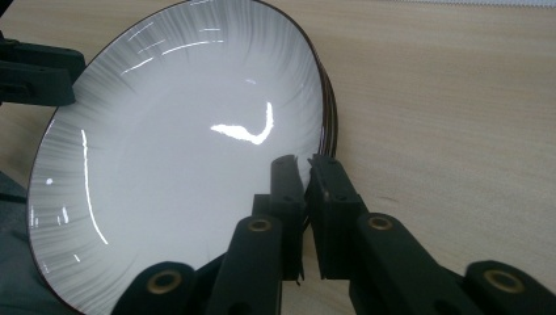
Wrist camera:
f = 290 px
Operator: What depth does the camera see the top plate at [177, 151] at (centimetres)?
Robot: The depth is 18.9 centimetres.
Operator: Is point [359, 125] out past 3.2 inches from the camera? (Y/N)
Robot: Y
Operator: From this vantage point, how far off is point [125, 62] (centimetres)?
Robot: Looks like 19.6 centimetres.
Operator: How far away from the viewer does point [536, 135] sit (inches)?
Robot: Roughly 5.3 inches from the viewpoint.
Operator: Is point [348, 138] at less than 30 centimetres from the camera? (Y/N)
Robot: Y
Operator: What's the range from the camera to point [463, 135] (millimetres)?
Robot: That's 145 millimetres.
